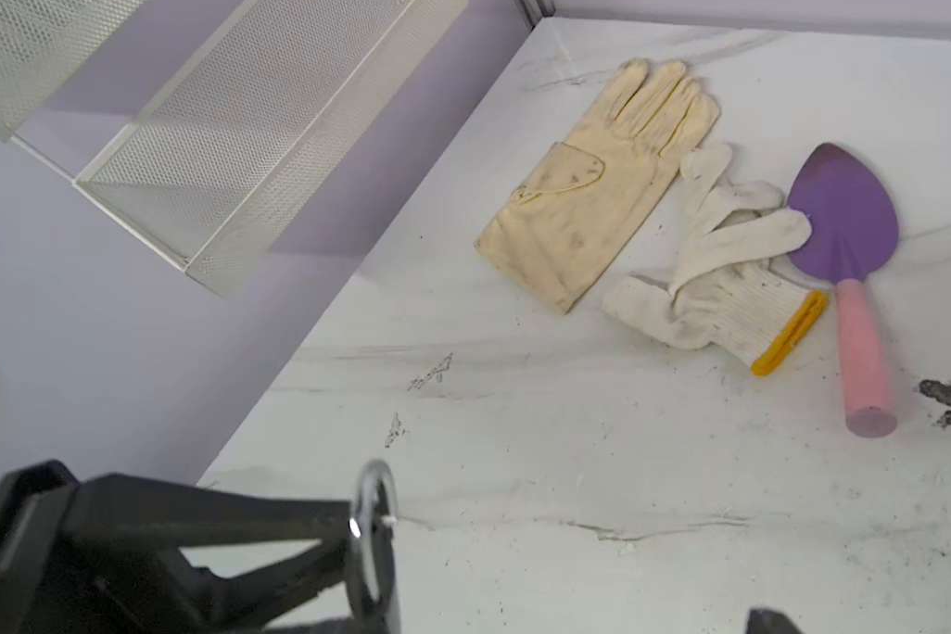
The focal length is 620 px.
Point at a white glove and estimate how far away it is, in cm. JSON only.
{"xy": [730, 305], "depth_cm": 44.0}
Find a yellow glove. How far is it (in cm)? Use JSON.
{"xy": [582, 201], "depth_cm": 56.1}
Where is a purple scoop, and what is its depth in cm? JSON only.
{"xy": [842, 197], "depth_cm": 44.2}
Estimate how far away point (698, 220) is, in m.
0.47
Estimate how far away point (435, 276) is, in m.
0.60
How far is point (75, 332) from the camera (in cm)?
52.6
